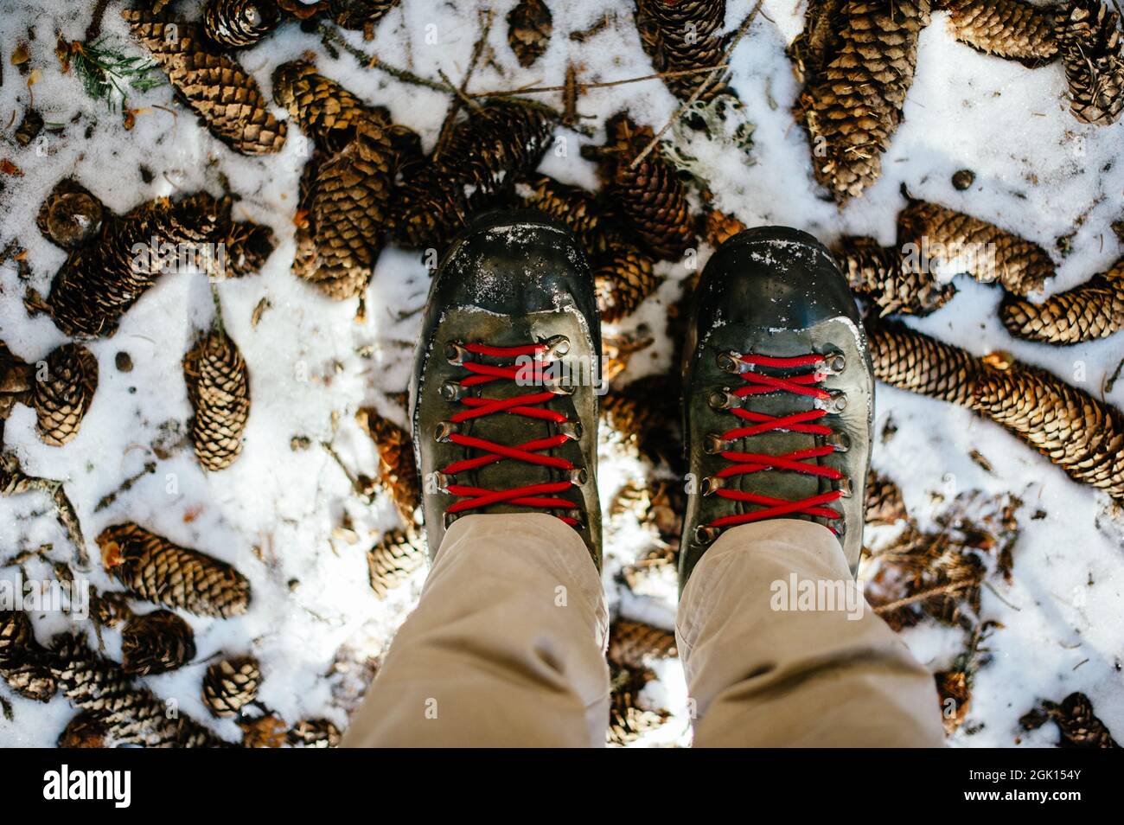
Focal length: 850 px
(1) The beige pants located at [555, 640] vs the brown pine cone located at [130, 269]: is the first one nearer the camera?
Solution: yep
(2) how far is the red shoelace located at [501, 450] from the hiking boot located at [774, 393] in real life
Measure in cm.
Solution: 17.9 centimeters
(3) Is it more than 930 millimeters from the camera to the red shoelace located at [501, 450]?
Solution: nope
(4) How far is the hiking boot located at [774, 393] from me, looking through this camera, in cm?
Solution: 54.6 centimeters
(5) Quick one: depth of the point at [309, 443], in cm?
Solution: 59.6 centimeters
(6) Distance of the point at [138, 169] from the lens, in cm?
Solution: 58.0 centimeters
